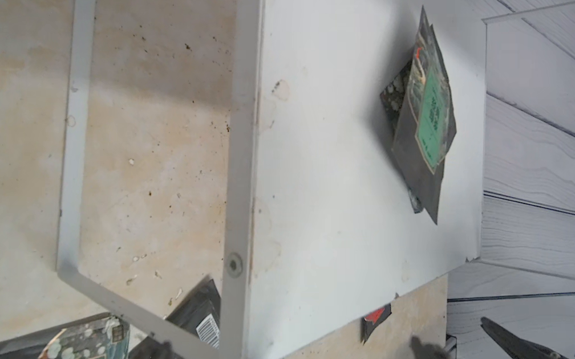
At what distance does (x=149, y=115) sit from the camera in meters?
0.271

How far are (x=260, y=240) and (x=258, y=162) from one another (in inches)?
0.99

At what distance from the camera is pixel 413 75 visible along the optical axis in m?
0.193

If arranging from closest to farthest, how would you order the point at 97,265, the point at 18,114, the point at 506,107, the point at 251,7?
the point at 251,7 < the point at 18,114 < the point at 97,265 < the point at 506,107

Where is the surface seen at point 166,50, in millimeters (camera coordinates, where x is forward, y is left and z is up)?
(277, 90, 91)

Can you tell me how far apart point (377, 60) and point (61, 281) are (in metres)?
0.221

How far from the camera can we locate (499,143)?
2.547 ft

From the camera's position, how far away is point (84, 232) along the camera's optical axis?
0.244 m

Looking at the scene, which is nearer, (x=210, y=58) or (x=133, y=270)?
(x=133, y=270)

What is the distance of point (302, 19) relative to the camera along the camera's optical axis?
0.468ft

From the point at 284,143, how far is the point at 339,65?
4.7 cm

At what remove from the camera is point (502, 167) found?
77.5cm

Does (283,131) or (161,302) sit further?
(161,302)

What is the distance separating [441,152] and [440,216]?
2.20 inches

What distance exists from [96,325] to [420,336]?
581 millimetres

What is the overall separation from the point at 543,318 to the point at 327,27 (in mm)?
796

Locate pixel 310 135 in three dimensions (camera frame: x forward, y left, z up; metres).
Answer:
(0.151, -0.009, 0.017)

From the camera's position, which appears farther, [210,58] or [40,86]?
[210,58]

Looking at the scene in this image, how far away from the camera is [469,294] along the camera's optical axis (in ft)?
2.696

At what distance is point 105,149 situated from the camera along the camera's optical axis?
0.817 ft

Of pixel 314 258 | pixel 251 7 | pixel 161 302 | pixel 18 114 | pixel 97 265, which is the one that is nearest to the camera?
pixel 251 7

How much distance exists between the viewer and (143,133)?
26.8 centimetres

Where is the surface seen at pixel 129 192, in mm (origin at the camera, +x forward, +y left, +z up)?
(265, 109, -8)
